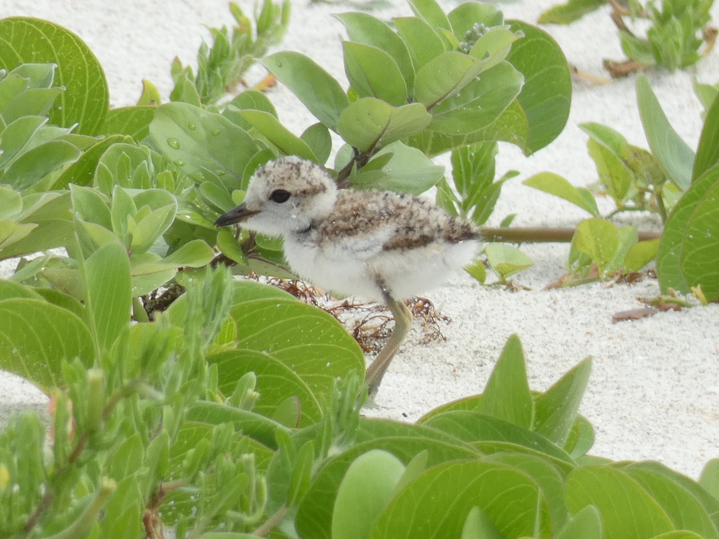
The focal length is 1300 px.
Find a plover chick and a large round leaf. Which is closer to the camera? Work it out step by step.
Plover chick: at (355, 240), depth ≈ 40.7 cm
Large round leaf: at (299, 339), depth ≈ 32.2 cm
Comparison: 32.2 < 40.7
Closer to the camera: large round leaf
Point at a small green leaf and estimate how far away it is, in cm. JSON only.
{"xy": [663, 136], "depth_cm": 48.0}
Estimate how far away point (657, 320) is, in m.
0.45
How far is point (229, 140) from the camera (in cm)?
36.4
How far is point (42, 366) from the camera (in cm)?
29.1
